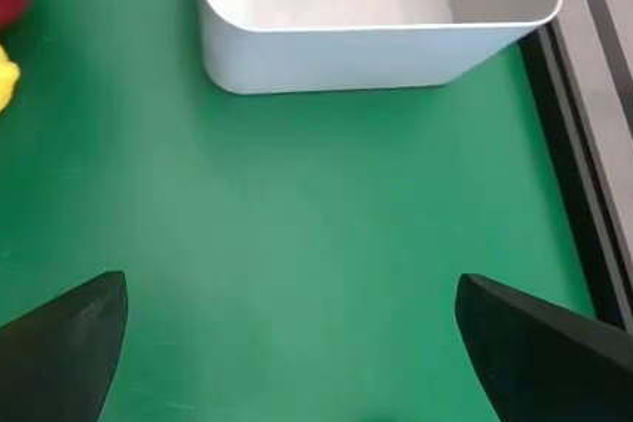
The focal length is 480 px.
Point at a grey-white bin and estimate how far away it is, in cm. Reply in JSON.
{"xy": [332, 15], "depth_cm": 32.5}
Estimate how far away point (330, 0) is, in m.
0.327
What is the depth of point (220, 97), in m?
0.299
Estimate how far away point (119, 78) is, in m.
0.291
